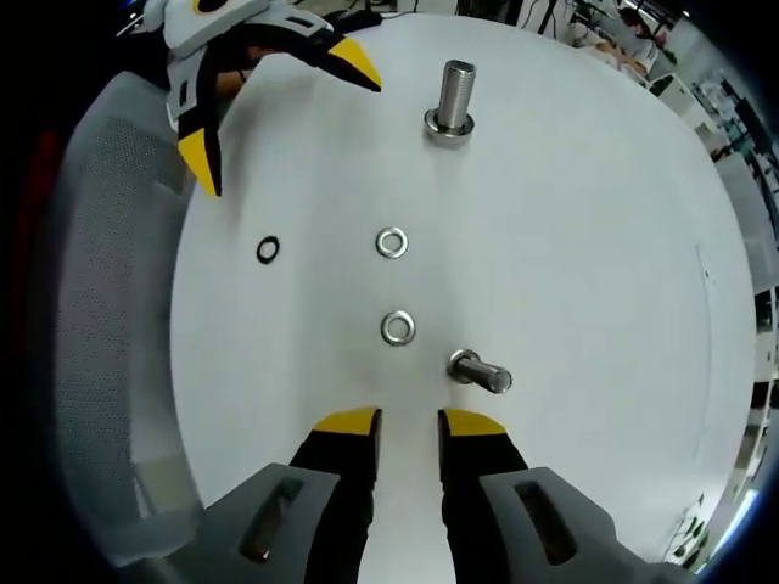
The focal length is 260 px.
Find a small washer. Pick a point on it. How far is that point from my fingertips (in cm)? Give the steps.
Where the fingertips would meet: pixel (405, 414), depth ~ 12.5 cm
Small washer: pixel (387, 231), depth ~ 15.3 cm
Ahead = object depth - fingertip depth = 15.3 - 12.5 = 2.8 cm
Right of the fingertips ~ -1.0 cm
Down from the fingertips ~ -10.1 cm
Straight-line distance = sqrt(ahead**2 + right**2 + down**2) = sqrt(2.8**2 + (-1.0)**2 + (-10.1)**2) = 10.5 cm
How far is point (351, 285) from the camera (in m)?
0.15
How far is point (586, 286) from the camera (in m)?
0.15
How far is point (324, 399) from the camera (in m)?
0.14
